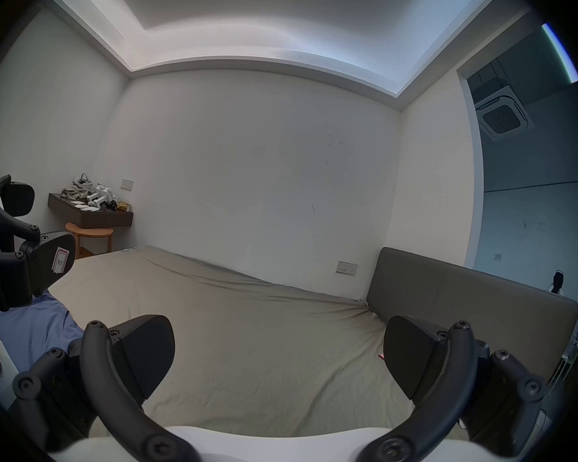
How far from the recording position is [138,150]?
135.4 cm

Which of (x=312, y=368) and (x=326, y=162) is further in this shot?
(x=326, y=162)

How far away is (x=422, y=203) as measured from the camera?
3.560 ft

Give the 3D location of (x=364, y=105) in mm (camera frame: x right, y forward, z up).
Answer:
(731, 1427, 1185)

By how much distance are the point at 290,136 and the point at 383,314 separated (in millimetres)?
1540

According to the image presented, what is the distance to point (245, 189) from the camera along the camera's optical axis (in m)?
1.43

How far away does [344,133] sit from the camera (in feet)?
4.71

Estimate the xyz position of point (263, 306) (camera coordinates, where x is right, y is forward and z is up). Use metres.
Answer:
(-0.146, 1.021, -0.438)

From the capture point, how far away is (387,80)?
1.29m

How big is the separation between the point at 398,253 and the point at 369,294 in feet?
1.47

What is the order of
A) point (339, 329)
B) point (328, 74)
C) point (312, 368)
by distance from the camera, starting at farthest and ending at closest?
point (328, 74), point (339, 329), point (312, 368)

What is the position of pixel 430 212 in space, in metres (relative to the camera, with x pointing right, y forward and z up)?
(0.917, 0.995, 0.113)

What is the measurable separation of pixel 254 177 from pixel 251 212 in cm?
28.6

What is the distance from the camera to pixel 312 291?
4.862 feet

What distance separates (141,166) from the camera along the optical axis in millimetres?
1370

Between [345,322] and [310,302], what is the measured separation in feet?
0.94

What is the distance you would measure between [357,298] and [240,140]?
1.68 meters

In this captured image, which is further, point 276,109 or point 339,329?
point 276,109

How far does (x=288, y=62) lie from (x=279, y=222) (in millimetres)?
1459

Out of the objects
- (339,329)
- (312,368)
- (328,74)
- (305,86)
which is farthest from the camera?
(305,86)

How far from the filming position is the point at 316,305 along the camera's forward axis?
123.0cm

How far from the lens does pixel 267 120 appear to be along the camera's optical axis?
1404 mm
